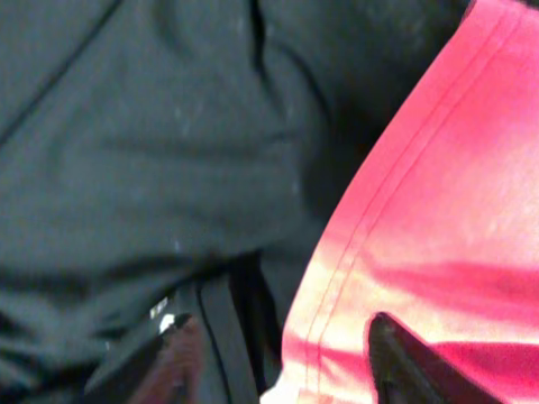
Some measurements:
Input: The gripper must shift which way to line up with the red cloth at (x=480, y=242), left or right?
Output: right
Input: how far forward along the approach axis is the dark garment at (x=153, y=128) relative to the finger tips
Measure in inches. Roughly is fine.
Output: 5
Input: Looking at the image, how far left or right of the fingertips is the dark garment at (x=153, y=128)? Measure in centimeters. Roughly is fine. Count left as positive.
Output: +7
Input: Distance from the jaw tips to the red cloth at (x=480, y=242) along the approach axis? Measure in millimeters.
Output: 63
